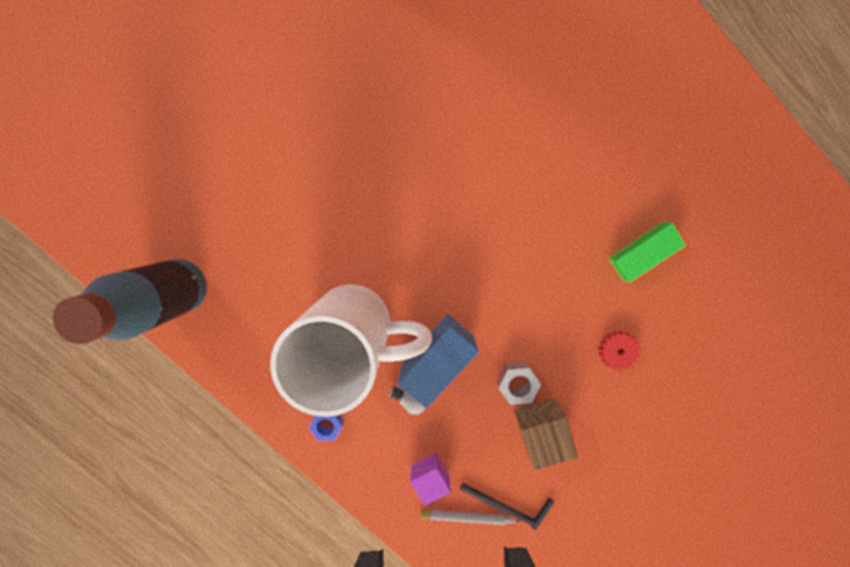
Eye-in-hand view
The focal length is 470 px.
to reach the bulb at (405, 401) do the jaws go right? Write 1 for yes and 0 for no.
0

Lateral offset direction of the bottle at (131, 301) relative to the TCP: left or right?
left

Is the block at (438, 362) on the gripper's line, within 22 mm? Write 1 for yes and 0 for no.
1

